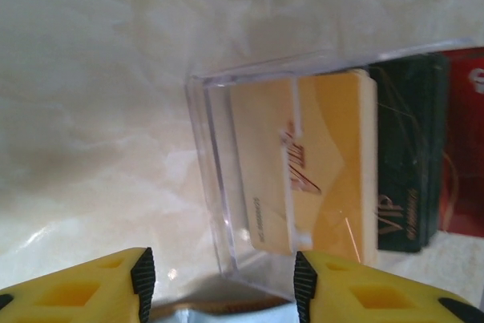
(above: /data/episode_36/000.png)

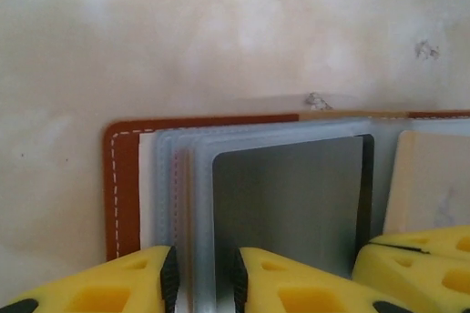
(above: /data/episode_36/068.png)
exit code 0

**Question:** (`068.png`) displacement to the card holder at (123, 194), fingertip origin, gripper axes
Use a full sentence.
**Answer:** The TCP reaches the card holder at (123, 194) after a tool-frame translation of 0.021 m left, 0.018 m up and 0.006 m forward.

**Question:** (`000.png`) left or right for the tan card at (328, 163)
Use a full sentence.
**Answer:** Relative to the end effector, the tan card at (328, 163) falls on the right.

